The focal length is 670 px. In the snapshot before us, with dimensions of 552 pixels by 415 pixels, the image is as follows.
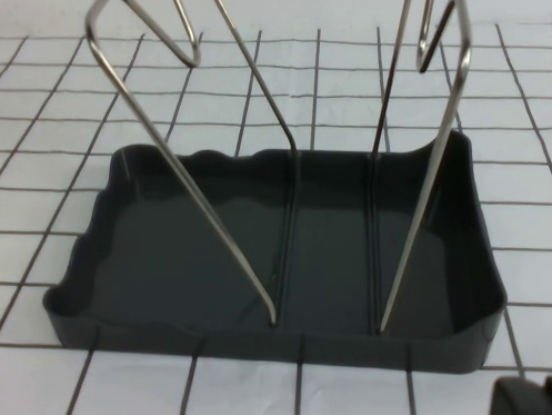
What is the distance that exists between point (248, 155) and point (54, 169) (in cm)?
12.4

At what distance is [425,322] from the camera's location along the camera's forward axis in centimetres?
33.7

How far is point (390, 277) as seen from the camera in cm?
36.0

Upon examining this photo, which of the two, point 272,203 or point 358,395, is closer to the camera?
point 358,395

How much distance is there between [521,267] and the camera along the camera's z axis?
0.37 meters

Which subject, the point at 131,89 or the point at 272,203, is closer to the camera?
the point at 272,203

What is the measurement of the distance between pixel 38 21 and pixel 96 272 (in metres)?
0.30

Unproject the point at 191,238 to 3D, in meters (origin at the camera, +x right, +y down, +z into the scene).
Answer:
(-0.048, 0.018, 0.383)

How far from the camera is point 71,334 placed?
31.3cm

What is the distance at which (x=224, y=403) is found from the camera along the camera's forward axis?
0.974 feet

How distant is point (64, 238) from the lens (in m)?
0.38

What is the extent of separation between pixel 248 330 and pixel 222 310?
4.2 centimetres

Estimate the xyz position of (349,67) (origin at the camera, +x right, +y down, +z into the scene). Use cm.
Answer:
(5.8, -11.0, 54.0)

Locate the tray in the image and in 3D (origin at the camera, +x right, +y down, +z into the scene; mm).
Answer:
[196, 247], at (-45, 22, 377)

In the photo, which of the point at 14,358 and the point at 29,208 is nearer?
the point at 14,358

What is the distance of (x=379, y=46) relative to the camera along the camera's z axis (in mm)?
567

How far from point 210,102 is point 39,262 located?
0.19m

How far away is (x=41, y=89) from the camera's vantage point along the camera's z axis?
0.51m
